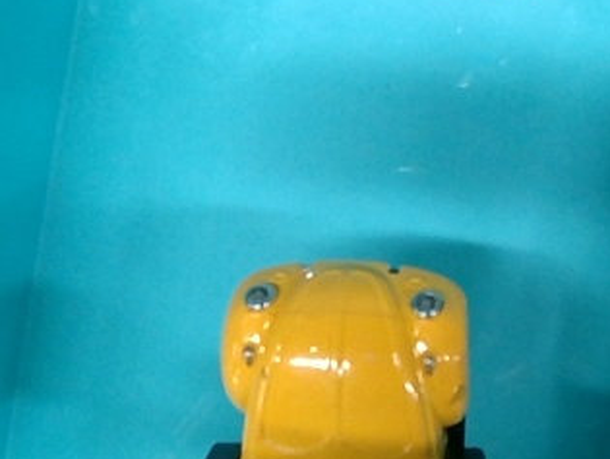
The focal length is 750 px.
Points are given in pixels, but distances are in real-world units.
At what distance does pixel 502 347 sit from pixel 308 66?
9.2cm

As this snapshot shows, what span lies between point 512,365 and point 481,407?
16 mm

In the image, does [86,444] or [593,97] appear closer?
[593,97]

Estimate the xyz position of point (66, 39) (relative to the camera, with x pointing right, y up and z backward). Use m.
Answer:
(-0.061, 0.049, -0.203)

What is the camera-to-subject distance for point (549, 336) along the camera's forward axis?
0.20 metres

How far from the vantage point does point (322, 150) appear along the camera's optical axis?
0.659 feet

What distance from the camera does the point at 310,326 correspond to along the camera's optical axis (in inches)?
5.48

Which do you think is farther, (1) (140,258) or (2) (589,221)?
(1) (140,258)

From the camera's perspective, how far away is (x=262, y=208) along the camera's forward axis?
208mm

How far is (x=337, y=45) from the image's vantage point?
0.19 meters

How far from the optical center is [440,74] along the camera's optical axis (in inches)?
7.44

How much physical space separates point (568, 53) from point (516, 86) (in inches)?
0.59

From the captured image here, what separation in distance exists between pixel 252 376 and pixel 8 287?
0.326ft

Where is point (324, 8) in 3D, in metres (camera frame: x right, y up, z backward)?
(0.005, 0.056, -0.191)

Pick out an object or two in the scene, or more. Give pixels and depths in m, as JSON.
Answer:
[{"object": "yellow beetle car", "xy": [343, 438], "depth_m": 0.134}]

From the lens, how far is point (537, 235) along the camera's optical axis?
193 millimetres

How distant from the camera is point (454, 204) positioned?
0.20m

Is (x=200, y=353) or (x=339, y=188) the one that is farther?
(x=200, y=353)
